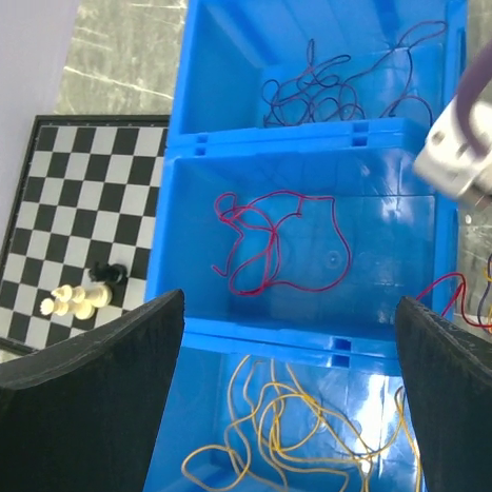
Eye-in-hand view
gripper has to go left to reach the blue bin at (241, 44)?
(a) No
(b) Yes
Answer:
b
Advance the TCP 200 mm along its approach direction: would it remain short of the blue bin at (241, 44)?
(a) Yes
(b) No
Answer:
a
